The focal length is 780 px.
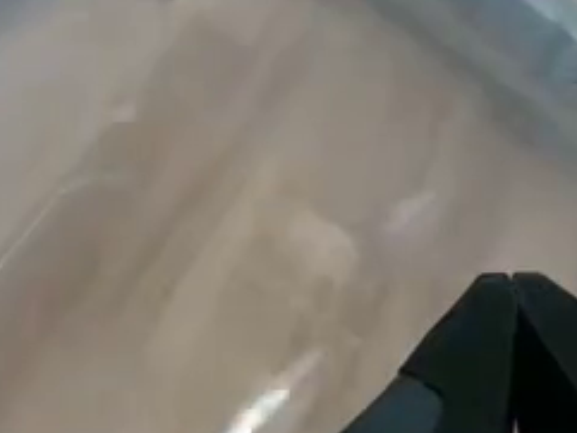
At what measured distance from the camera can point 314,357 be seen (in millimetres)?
340

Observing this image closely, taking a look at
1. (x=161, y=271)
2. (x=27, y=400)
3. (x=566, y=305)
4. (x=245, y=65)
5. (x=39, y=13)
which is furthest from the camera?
(x=245, y=65)

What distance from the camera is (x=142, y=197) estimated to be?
0.34 metres

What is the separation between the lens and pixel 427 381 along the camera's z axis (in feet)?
0.23

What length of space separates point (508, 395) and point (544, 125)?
445 millimetres

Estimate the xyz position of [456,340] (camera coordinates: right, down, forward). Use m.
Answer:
(0.018, 0.013, 0.080)

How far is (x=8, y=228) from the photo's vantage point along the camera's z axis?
314mm

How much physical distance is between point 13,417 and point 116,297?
2.17 inches

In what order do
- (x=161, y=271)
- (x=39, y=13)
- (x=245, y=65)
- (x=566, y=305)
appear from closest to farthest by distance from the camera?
(x=566, y=305) < (x=161, y=271) < (x=39, y=13) < (x=245, y=65)

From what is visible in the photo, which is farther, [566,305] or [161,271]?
[161,271]

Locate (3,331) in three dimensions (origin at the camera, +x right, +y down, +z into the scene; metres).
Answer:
(-0.096, 0.039, 0.296)

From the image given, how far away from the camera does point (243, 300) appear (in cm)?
33.9

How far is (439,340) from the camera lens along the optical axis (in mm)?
81

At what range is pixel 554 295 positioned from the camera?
0.09 meters

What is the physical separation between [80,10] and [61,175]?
87 millimetres

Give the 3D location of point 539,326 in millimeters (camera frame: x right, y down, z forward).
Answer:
(28, 12, 83)

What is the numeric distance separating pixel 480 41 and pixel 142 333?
0.28 metres

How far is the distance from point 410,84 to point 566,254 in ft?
0.44

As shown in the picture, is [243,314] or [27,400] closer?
[27,400]

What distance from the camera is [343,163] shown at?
1.301ft

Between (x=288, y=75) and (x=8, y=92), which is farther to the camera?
(x=288, y=75)

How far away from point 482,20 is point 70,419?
32.2 centimetres

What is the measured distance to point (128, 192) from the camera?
340mm
